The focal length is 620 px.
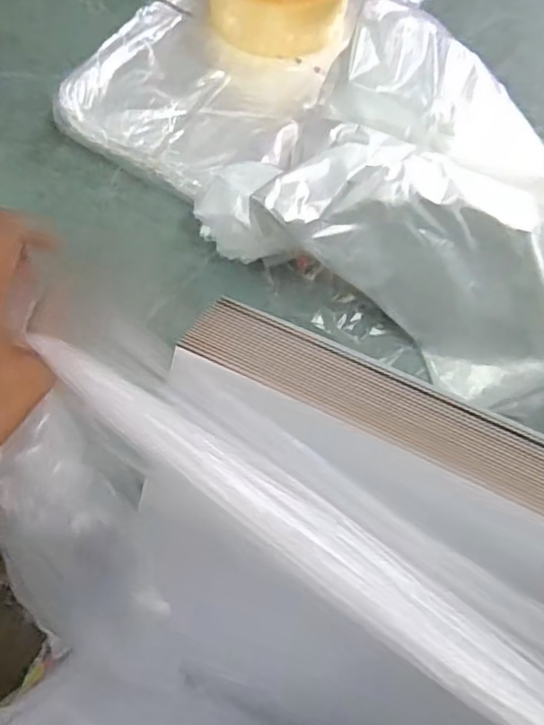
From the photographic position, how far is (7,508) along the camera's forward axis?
30.2 cm

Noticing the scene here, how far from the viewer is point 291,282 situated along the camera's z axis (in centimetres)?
52.7

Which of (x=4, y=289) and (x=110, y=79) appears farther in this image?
(x=110, y=79)

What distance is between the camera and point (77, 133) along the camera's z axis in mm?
552

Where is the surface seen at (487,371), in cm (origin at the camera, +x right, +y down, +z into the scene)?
(16.0, 0.8, 48.1)

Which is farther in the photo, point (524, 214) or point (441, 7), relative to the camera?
point (441, 7)

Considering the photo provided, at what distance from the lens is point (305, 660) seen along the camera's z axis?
1.501 ft

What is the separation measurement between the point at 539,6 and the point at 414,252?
1.497 feet

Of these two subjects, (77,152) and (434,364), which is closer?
(434,364)

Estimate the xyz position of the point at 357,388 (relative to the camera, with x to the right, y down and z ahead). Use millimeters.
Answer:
(39, 12, 290)

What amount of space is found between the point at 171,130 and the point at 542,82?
1.285ft

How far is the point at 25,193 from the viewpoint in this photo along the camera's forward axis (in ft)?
1.79

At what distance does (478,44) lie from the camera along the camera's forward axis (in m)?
0.70

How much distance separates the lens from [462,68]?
46.7 centimetres

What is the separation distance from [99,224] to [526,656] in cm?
45.6

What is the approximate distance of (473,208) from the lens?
42.9 cm

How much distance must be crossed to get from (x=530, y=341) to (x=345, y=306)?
0.14 meters

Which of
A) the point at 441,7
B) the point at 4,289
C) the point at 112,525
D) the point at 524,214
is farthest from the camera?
the point at 441,7

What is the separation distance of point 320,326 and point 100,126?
263 millimetres

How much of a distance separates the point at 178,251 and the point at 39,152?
0.560ft

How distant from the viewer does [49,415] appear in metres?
0.29

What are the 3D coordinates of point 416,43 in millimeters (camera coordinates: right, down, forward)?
(98, -222, 454)

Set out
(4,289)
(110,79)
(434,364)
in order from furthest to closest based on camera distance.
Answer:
(110,79) → (434,364) → (4,289)
